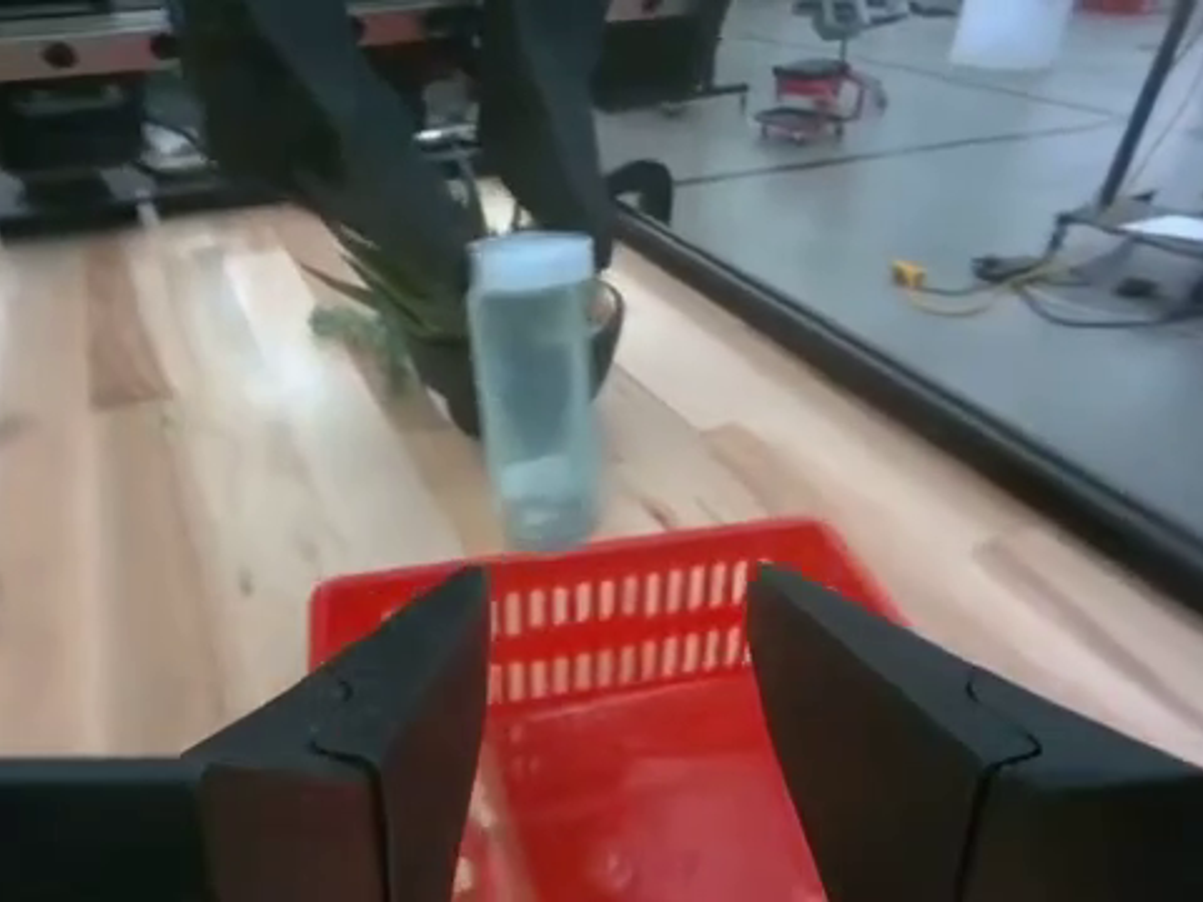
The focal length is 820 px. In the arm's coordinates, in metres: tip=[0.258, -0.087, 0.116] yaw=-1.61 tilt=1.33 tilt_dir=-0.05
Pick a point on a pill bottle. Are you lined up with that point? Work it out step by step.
Pill bottle: pixel (535, 377)
Spot straight below the gripper: below the image
Error right in the image ≈ -0.012 m
Error up in the image ≈ 0.059 m
Image right, in the arm's axes = (cos(yaw), sin(yaw)) = (cos(-1.61), sin(-1.61)) = (-0.039, -0.999)
Image up, in the arm's axes = (-sin(yaw), cos(yaw)) = (0.999, -0.039)
Move = error right × image right + error up × image up = -0.012 × (-0.039, -0.999) + 0.059 × (0.999, -0.039) = (0.059, 0.010) m
Target = tip + move = (0.258, -0.087) + (0.059, 0.010) = (0.317, -0.077) m
Distance to move = √(0.059² + 0.010²) = 0.060 m
Lined up (within 0.02 m)? 0.060 ≥ 0.02, so no
